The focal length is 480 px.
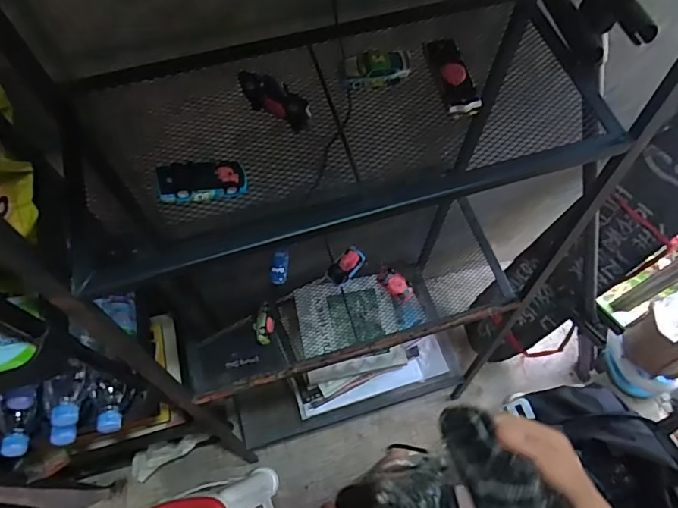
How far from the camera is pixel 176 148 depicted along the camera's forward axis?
0.661 meters

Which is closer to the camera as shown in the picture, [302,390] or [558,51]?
[558,51]

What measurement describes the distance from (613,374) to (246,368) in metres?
1.007

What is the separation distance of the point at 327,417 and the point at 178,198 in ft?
2.862

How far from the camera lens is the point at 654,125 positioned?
457mm

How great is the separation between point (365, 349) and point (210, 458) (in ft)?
2.408

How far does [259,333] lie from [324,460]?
677 mm

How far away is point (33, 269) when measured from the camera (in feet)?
1.231

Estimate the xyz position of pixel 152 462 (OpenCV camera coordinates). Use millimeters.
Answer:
(-444, 498, 1155)

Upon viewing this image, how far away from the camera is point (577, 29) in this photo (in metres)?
0.518

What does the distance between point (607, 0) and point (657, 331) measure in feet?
3.159

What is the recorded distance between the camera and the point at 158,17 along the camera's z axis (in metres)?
0.535

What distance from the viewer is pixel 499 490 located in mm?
220

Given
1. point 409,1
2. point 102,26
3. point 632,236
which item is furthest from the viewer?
point 632,236

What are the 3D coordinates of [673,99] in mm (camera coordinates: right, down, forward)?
(298, -137, 432)

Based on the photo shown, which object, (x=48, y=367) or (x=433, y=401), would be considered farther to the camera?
(x=433, y=401)

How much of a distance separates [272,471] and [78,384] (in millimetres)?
701

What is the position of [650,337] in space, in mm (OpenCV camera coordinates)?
(779, 208, 1213)

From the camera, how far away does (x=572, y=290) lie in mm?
1184

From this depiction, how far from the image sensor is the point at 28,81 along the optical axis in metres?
0.496

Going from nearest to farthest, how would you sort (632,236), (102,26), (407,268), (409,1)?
(102,26), (409,1), (632,236), (407,268)

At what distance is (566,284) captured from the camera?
1.199 metres

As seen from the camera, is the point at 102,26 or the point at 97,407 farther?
the point at 97,407
